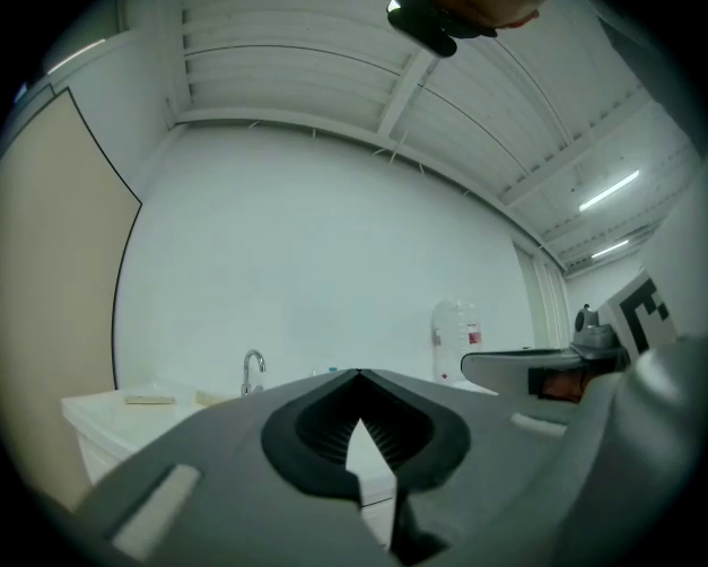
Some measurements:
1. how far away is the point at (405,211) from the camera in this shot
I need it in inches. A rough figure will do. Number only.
48
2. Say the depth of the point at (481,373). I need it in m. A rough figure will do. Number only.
0.14
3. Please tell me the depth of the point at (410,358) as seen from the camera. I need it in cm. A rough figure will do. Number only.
86
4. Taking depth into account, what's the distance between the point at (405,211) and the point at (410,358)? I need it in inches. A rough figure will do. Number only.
40
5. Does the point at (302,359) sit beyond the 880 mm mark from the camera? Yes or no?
no
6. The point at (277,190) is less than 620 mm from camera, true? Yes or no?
no
